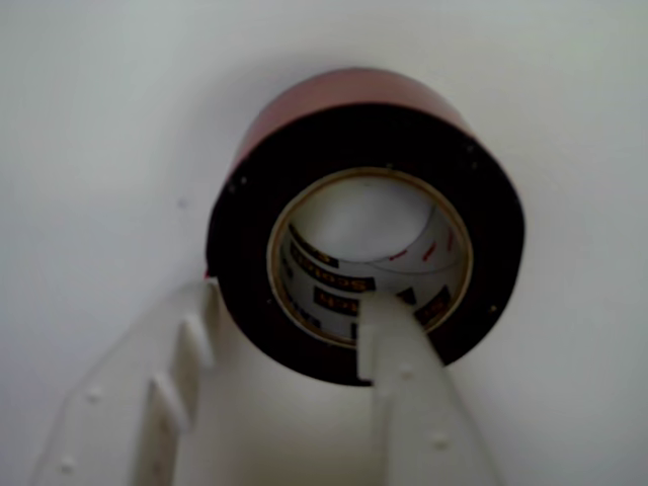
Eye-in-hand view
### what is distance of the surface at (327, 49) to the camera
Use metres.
0.106m

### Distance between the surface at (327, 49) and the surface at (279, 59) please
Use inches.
0.8in

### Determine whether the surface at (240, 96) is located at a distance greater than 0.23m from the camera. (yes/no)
no

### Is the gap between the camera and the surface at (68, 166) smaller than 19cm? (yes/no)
yes

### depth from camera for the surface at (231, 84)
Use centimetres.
10.9cm

